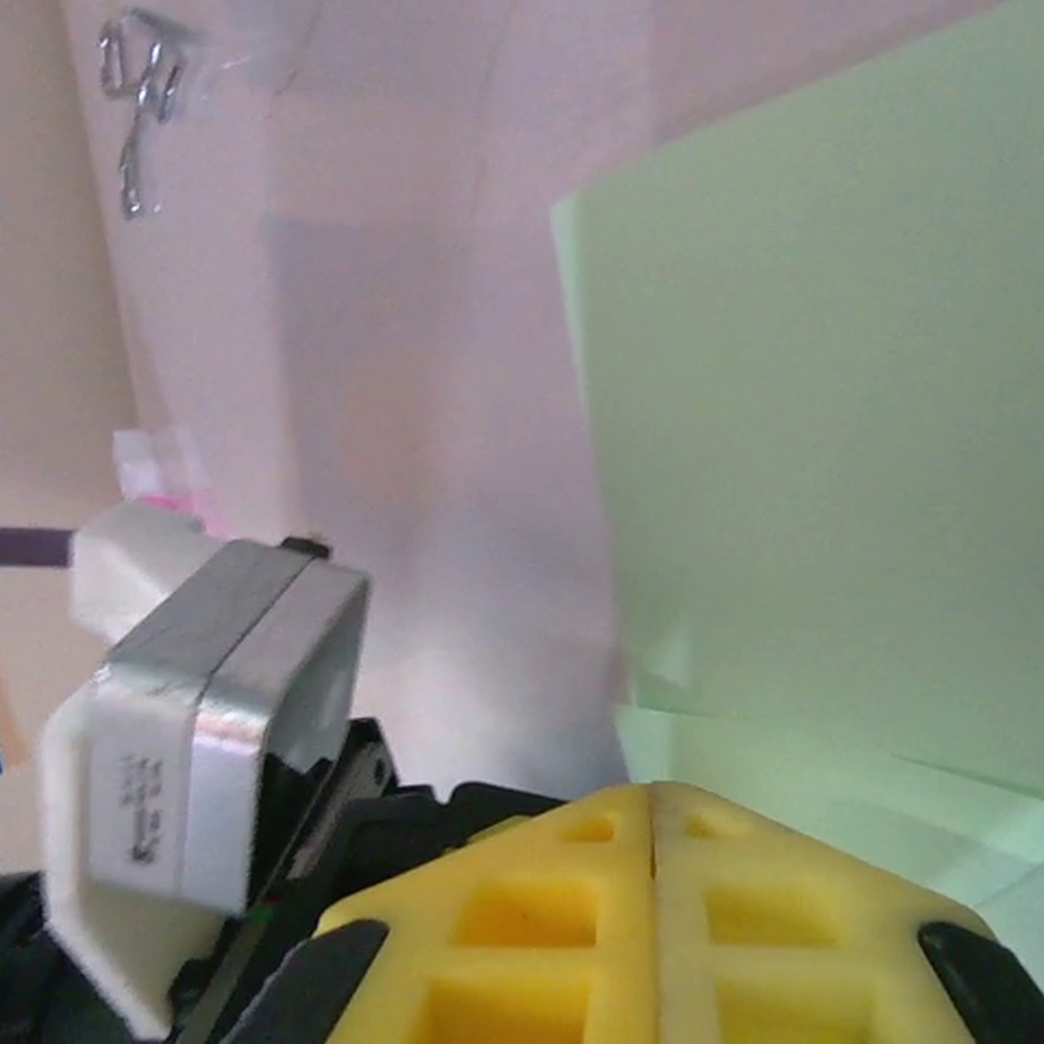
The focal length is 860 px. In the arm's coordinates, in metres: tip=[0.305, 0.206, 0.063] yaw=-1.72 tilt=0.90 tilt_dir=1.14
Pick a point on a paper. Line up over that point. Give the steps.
Paper: at (842, 436)
Spot straight below the gripper: (930, 694)
Error right in the picture ≈ -0.019 m
Error up in the picture ≈ 0.036 m
Picture right, in the arm's axes = (cos(yaw), sin(yaw)) = (cos(-1.72), sin(-1.72)) = (-0.149, -0.989)
Picture up, in the arm's axes = (-sin(yaw), cos(yaw)) = (0.989, -0.149)
Move = error right · picture right + error up · picture up = -0.019 · (-0.149, -0.989) + 0.036 · (0.989, -0.149) = (0.038, 0.013) m
New position = tip + move = (0.305, 0.206) + (0.038, 0.013) = (0.343, 0.219) m
Length of the move = √(0.038² + 0.013²) = 0.040 m
Lined up before the move (within 0.02 m)? 0.040 ≥ 0.02, so no
